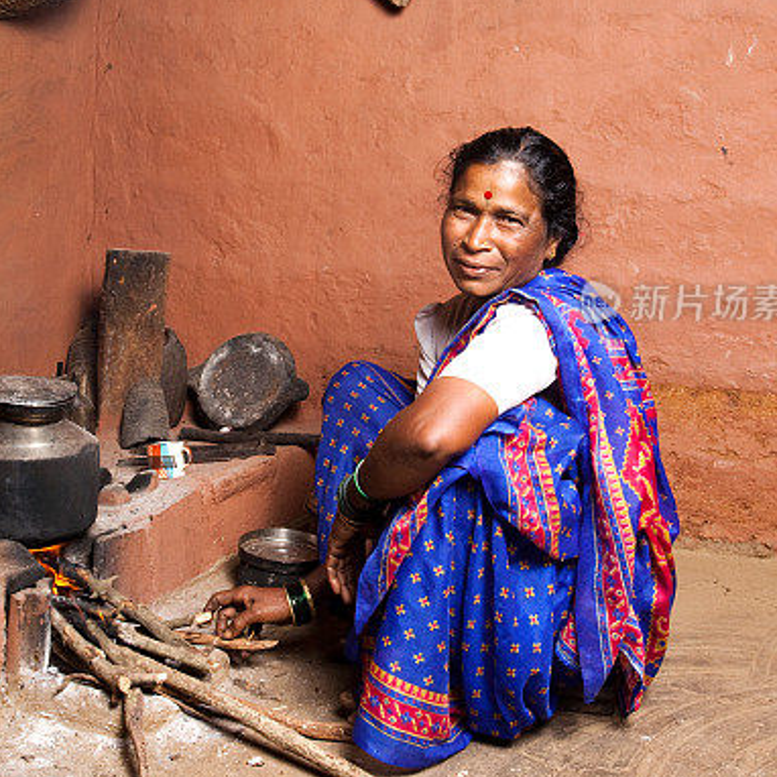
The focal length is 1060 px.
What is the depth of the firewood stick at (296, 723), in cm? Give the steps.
Edge pixels: (256, 710), (351, 727)
True size ≈ 19.4 cm
Size in pixels = √((351 − 256)² + (727 − 710)²) = 97 px
Depth = focal length × true size / size in pixels = 1060 × 19.4 / 97 = 212.0 cm
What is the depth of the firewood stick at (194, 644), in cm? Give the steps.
Edge pixels: (120, 632), (272, 650)
True size ≈ 34.7 cm
Size in pixels = √((272 − 120)² + (650 − 632)²) = 153 px
Depth = focal length × true size / size in pixels = 1060 × 34.7 / 153 = 240.4 cm
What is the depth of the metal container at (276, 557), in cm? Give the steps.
Edge pixels: (236, 557), (318, 557)
True size ≈ 20.2 cm
Size in pixels = 318 − 236 = 82 px
Depth = focal length × true size / size in pixels = 1060 × 20.2 / 82 = 261.1 cm
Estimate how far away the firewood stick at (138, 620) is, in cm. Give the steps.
Edge pixels: (59, 570), (211, 677)
True size ≈ 42.4 cm
Size in pixels = √((211 − 59)² + (677 − 570)²) = 186 px
Depth = focal length × true size / size in pixels = 1060 × 42.4 / 186 = 241.6 cm
